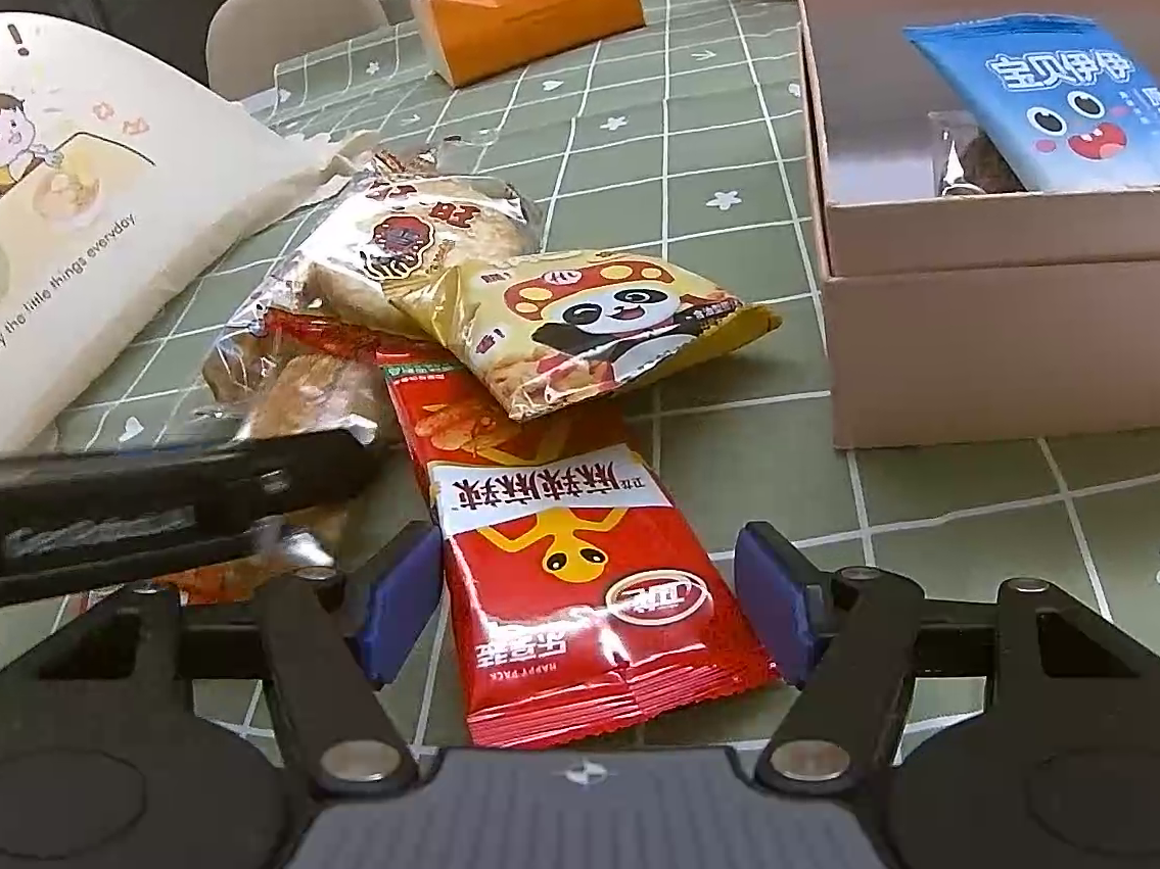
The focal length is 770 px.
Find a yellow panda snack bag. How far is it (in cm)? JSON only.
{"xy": [552, 328], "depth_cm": 19.7}
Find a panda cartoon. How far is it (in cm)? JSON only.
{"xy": [619, 315], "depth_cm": 20.0}
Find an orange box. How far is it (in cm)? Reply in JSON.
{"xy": [501, 5], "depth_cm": 49.1}
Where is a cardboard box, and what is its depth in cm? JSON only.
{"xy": [1023, 315], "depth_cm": 14.6}
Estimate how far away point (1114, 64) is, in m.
0.207
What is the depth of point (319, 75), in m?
0.664
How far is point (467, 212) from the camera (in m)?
0.274
